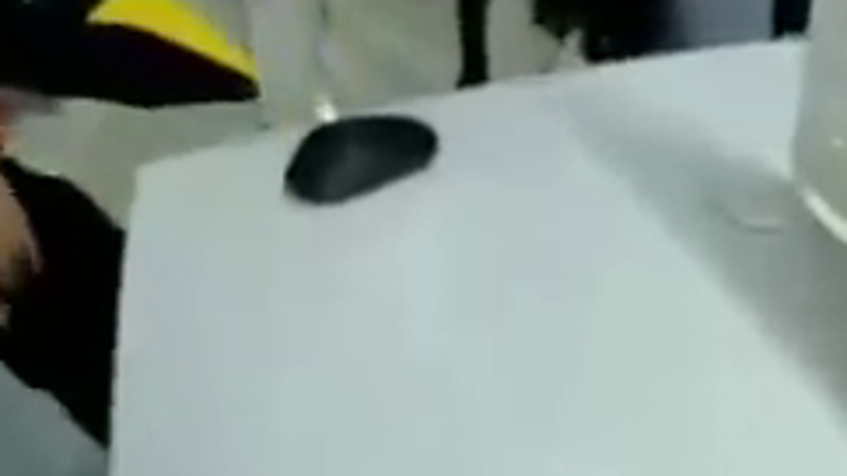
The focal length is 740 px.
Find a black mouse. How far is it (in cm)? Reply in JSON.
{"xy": [348, 159], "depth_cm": 43.7}
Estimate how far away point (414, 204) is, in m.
0.430
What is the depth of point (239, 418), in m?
0.304
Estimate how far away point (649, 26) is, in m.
2.532
